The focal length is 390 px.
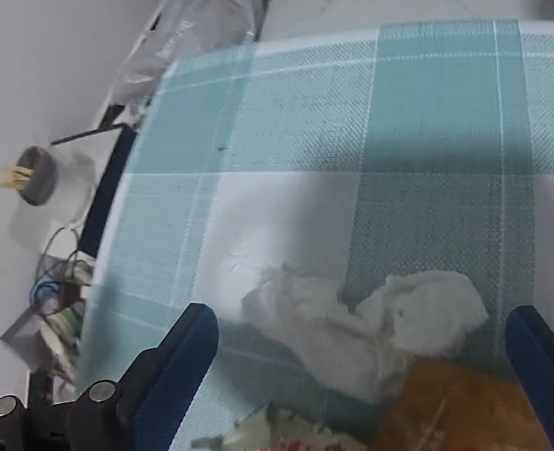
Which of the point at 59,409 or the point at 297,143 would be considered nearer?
the point at 59,409

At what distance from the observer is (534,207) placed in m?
0.12

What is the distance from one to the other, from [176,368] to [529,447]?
0.10 metres

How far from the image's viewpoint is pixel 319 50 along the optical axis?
0.19m

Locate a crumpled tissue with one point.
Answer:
[367,328]

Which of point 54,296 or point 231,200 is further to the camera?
point 54,296

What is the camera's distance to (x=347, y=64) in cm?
18.2

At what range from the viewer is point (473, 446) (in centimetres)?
9.1

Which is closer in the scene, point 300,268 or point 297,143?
point 300,268

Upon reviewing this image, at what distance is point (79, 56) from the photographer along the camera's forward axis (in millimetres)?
879

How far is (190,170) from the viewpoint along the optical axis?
0.684 ft

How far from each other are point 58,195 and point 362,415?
0.76 m

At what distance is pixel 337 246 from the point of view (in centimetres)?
15.5

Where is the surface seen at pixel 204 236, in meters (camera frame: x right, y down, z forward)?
(-0.036, 0.006, 0.189)

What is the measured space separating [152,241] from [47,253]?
0.79 metres

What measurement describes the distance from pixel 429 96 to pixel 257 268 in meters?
0.11

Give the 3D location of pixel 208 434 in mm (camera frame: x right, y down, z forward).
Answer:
(-35, 93, 156)

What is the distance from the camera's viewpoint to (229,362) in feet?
0.53

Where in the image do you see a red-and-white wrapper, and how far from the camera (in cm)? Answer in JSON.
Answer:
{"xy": [291, 448], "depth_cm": 12.7}
